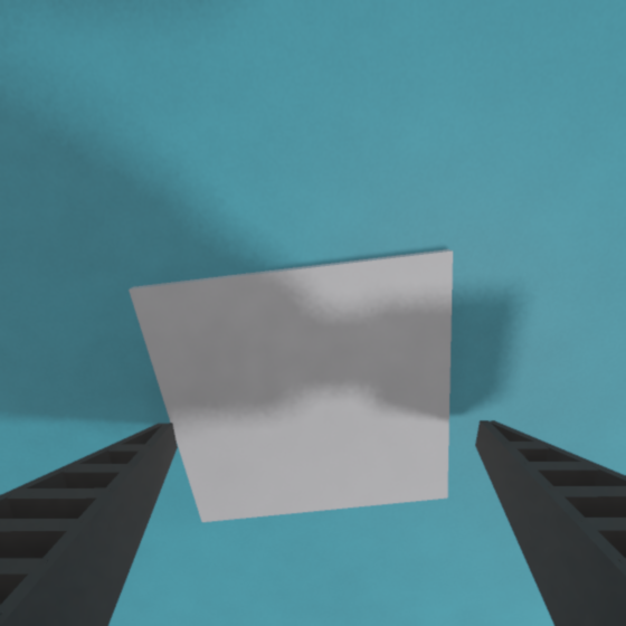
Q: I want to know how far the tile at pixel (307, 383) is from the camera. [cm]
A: 9.2 centimeters.
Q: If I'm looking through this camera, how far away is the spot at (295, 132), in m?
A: 0.074 meters.
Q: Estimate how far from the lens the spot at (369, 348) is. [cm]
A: 8.9 centimeters.
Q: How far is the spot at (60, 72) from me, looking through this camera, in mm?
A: 69 millimeters.
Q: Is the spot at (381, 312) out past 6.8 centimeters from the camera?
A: Yes.
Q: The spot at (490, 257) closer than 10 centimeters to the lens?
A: Yes.
